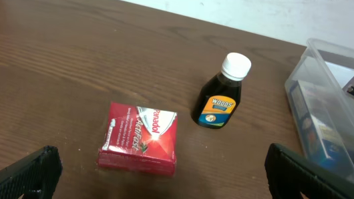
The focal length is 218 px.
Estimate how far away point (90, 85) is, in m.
0.334
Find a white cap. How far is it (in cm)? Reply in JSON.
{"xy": [236, 66], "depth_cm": 24.9}
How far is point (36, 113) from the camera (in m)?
0.278
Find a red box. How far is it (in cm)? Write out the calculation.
Pixel: (139, 138)
Endpoints: (106, 134), (175, 143)
Apparent size = sqrt((175 - 106)^2 + (143 - 134)^2) = 70 px
Real size ≈ 7.7 cm
Depth = focal length * real size / apparent size = 218 * 7.7 / 70 = 24.0 cm
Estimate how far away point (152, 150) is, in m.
0.233
